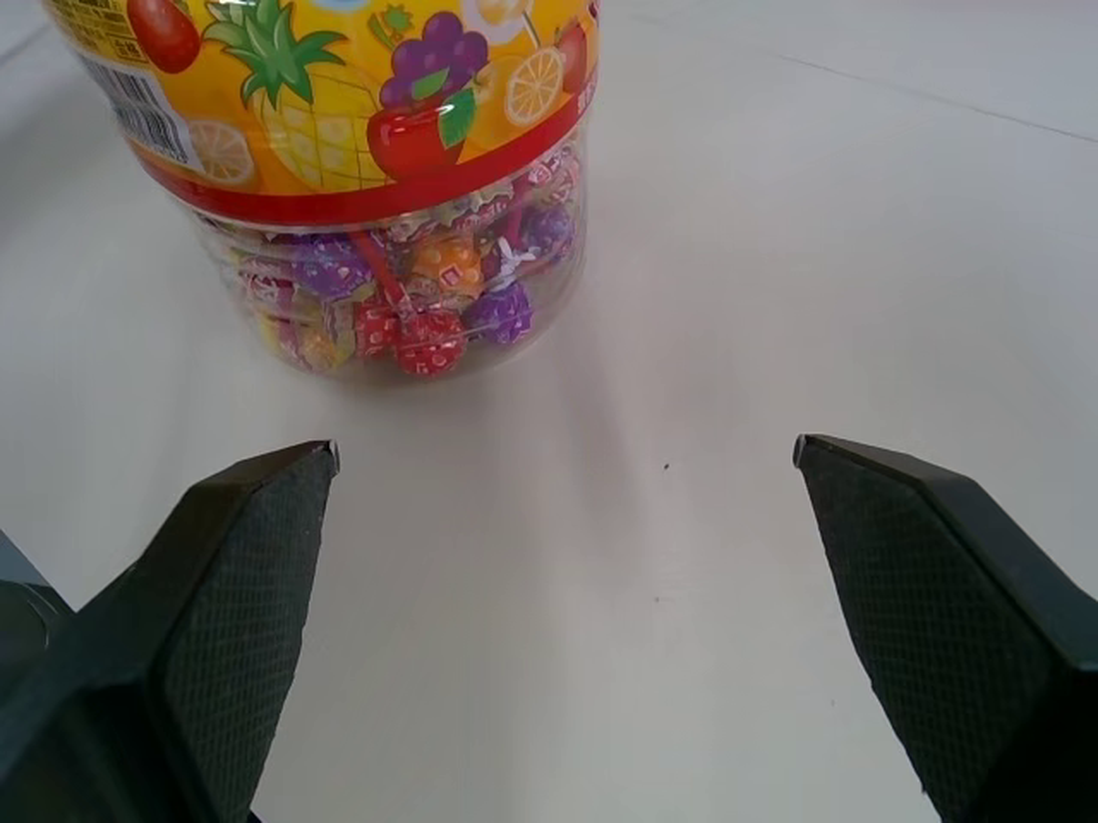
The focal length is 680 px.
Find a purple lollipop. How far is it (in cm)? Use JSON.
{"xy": [326, 266], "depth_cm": 17.7}
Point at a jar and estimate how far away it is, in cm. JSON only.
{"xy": [371, 162], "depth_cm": 15.0}
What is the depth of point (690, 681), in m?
0.166
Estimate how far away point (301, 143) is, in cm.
14.4
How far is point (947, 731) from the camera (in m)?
0.067
